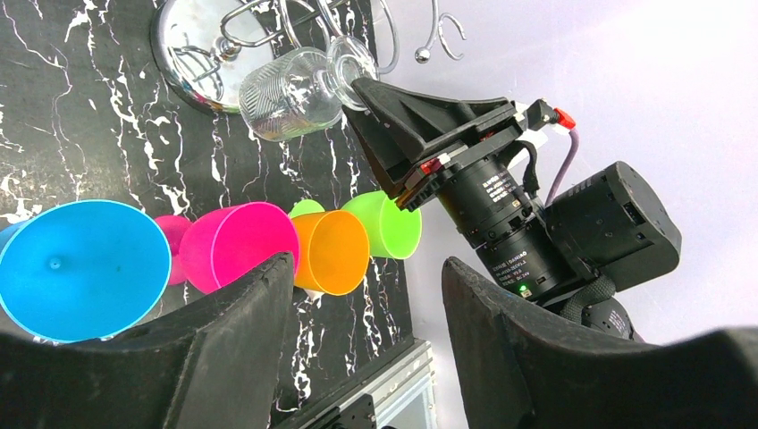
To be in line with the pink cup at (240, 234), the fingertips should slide 11.6 cm to the left.
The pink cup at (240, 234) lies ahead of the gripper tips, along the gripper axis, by 12.9 cm.
